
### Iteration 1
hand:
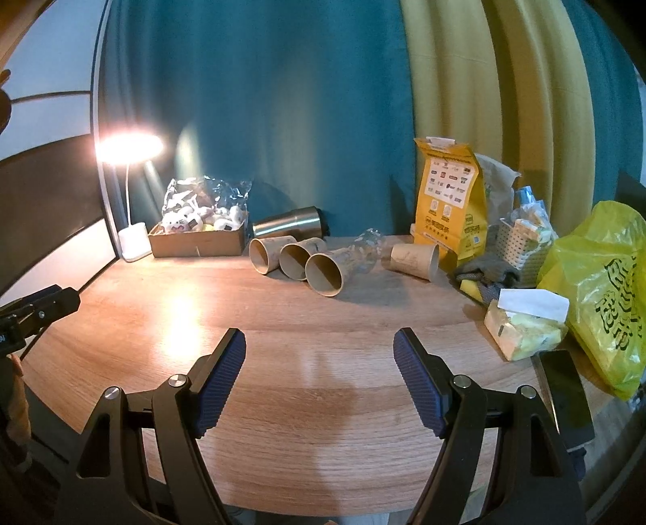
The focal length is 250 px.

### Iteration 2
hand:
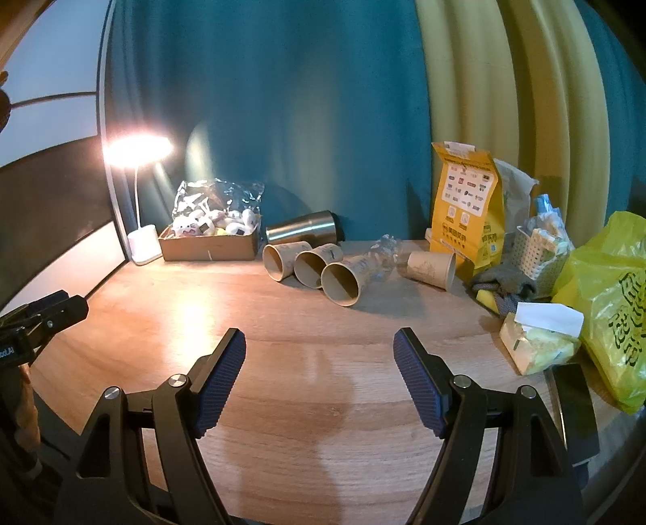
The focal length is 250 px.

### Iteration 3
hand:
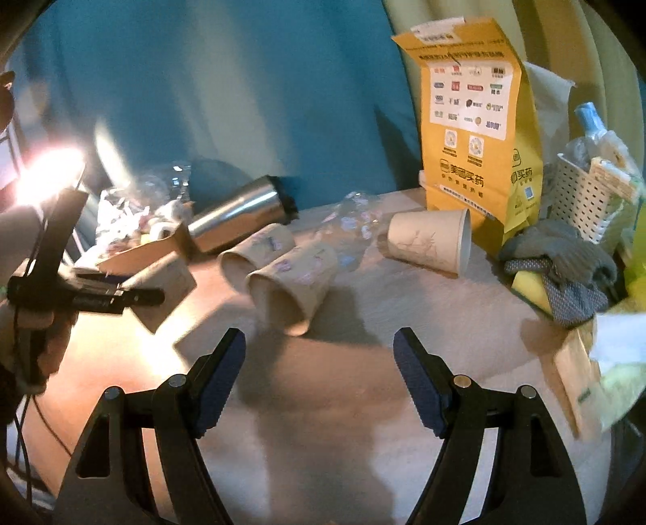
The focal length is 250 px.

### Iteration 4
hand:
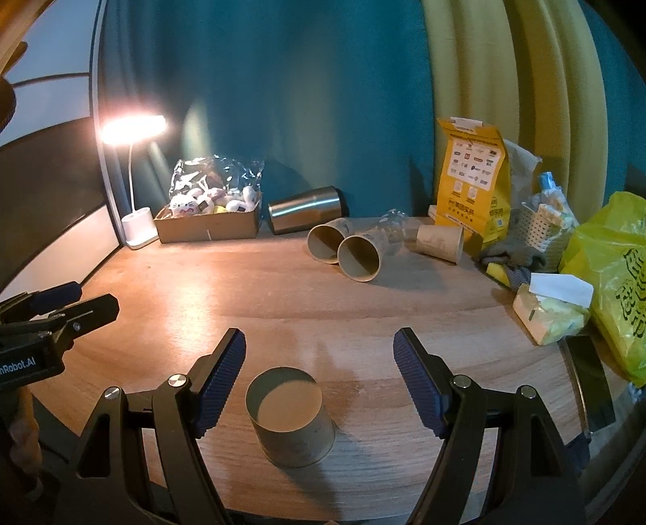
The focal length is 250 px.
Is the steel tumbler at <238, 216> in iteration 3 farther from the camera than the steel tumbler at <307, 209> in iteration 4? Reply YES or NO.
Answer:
NO
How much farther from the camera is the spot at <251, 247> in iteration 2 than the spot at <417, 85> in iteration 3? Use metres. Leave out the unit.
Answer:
0.230
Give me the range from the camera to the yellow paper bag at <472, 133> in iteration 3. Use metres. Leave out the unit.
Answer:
0.200
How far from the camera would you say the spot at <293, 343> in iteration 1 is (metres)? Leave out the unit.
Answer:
0.328
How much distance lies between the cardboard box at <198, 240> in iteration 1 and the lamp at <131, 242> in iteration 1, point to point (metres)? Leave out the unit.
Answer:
0.238
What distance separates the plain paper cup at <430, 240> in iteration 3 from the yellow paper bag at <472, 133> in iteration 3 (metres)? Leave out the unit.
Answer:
0.129
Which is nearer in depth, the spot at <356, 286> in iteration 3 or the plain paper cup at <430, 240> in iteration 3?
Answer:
plain paper cup at <430, 240> in iteration 3
